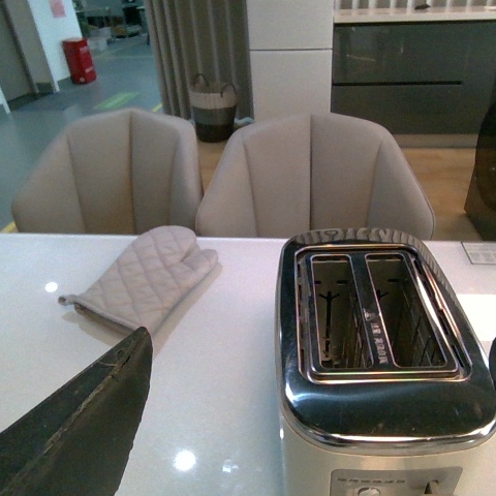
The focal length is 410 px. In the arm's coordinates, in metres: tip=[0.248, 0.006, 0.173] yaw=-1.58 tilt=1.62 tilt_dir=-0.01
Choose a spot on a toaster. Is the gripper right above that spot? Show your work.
Toaster: at (391, 408)
Going straight down, the gripper lands: below the picture
Gap right in the picture ≈ 0.054 m
Gap up in the picture ≈ 0.108 m
Picture right, in the arm's axes = (cos(yaw), sin(yaw)) = (cos(-1.58), sin(-1.58)) = (-0.009, -1.000)
Picture up, in the arm's axes = (-sin(yaw), cos(yaw)) = (1.000, -0.009)
Move = gap right · picture right + gap up · picture up = 0.054 · (-0.009, -1.000) + 0.108 · (1.000, -0.009) = (0.108, -0.055) m
New position = tip + move = (0.248, 0.006) + (0.108, -0.055) = (0.356, -0.049) m
Length of the move = √(0.108² + (-0.055)²) = 0.121 m
Lined up (within 0.02 m)? 0.121 ≥ 0.02, so no
